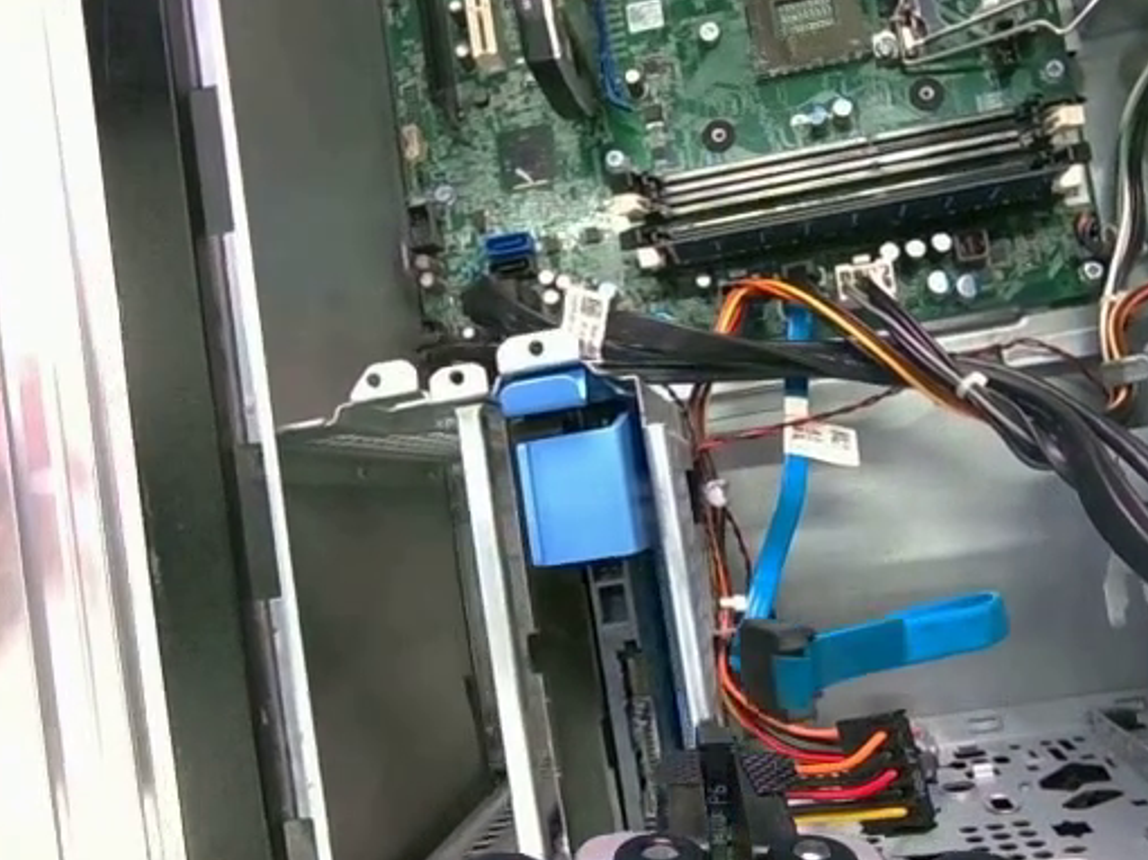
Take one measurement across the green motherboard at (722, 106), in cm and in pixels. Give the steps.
Actual span ≈ 24.8 cm
Edges: (398, 118), (1075, 93)
Span in the image = sqrt((1075 - 398)^2 + (118 - 93)^2) = 677 px
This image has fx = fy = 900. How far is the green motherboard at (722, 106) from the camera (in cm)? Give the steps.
Depth = focal length * actual span / span in the image = 900 * 24.8 / 677 = 33.0 cm
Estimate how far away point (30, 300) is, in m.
0.384
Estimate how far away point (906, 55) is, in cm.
31.4
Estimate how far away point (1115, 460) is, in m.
0.226
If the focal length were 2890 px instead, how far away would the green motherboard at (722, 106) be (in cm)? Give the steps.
Depth = focal length * actual span / span in the image = 2890 * 24.8 / 677 = 105.9 cm
